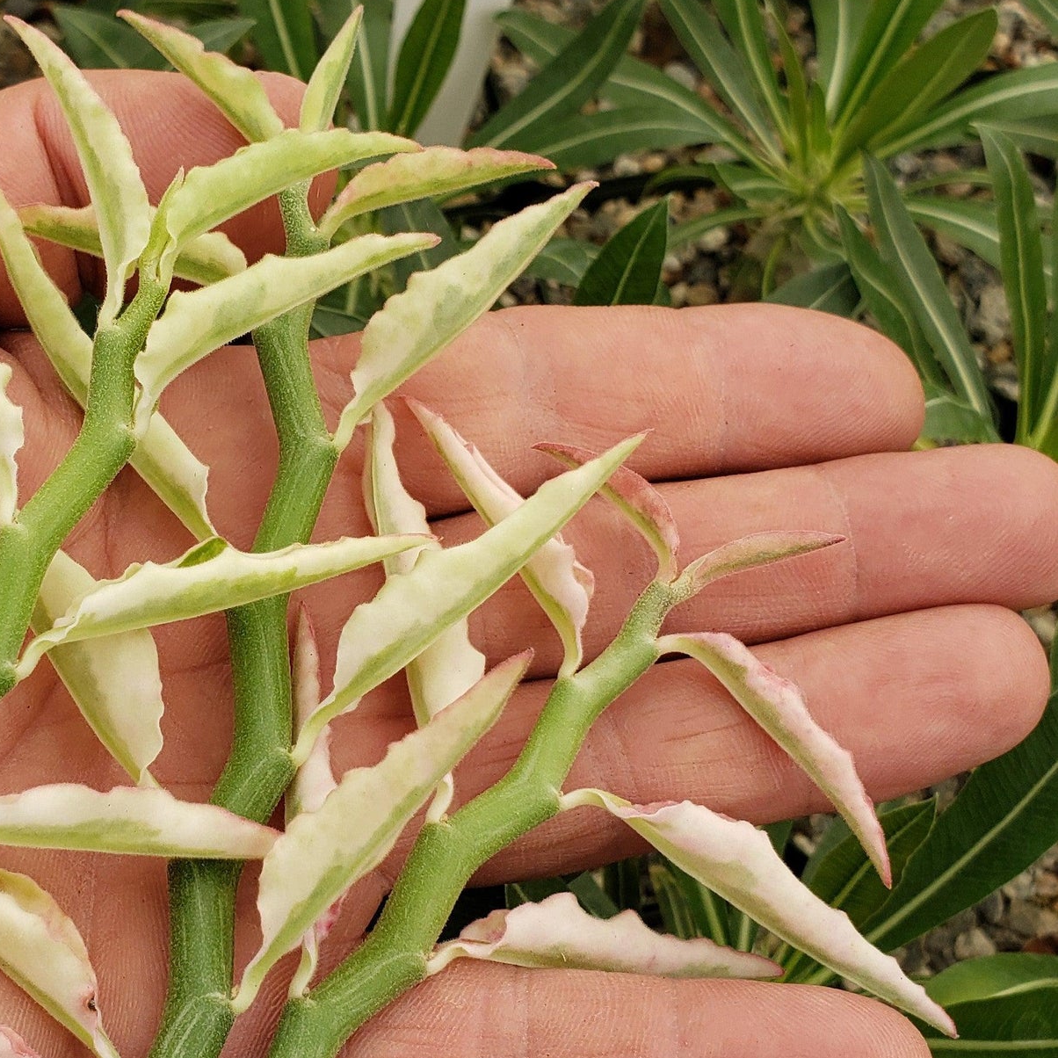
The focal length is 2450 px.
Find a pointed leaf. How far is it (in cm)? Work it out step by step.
Position in the image: (767, 893)
Edges: (583, 788), (951, 1023)
Size in the image = √((951 − 583)² + (1023 − 788)²) = 437 px
True size ≈ 4.3 cm
Depth = focal length × true size / size in the image = 2450 × 4.3 / 437 = 24.1 cm
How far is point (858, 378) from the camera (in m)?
0.280
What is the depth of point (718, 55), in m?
0.337
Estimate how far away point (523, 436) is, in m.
0.276
